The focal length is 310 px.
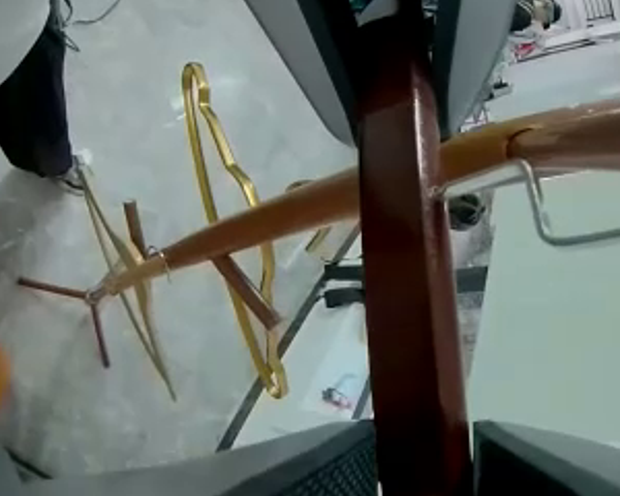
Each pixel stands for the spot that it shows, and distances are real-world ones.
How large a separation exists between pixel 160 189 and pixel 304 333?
0.995 m

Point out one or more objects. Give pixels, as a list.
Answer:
- gold hanger (220,207)

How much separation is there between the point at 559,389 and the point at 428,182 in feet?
3.613

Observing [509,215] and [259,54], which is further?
[259,54]

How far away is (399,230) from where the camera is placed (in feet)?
0.350

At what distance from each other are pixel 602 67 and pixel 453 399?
4.719 m

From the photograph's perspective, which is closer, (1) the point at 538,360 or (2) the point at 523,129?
(2) the point at 523,129

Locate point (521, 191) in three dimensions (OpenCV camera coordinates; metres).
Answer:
(1.386, -0.419, 1.751)

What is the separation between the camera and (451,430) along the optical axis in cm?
8.5

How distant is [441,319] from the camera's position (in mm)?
94

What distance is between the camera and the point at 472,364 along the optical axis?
1070 mm

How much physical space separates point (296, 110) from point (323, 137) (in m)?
0.286

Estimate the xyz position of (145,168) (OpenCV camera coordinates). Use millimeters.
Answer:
(-742, -349, 1418)

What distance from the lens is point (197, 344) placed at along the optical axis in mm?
1516

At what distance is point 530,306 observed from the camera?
1.072 m

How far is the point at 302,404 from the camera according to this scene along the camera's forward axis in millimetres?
1285

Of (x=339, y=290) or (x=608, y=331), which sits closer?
(x=608, y=331)

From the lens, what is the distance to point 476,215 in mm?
1939
